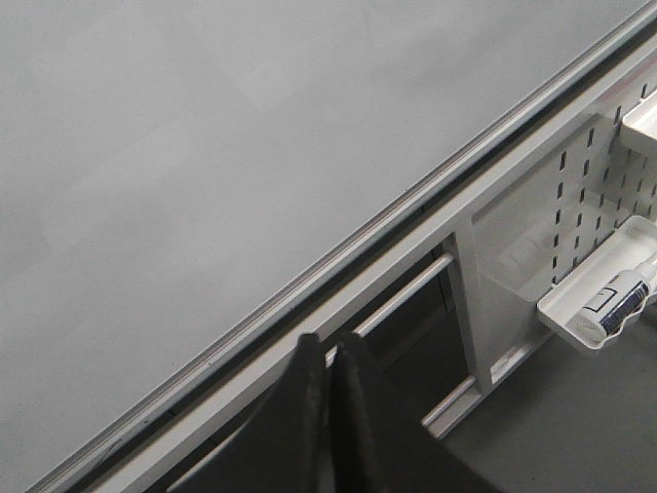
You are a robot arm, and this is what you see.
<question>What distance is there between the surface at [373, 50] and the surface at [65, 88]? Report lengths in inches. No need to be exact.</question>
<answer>6 inches</answer>
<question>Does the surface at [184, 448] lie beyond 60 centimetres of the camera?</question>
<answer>No</answer>
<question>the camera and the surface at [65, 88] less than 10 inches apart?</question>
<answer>Yes</answer>
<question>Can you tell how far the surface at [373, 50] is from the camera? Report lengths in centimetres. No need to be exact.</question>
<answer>28 centimetres</answer>
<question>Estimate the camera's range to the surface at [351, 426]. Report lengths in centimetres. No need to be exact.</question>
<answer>8 centimetres</answer>
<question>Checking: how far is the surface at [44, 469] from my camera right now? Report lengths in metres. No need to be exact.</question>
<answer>0.29 metres</answer>
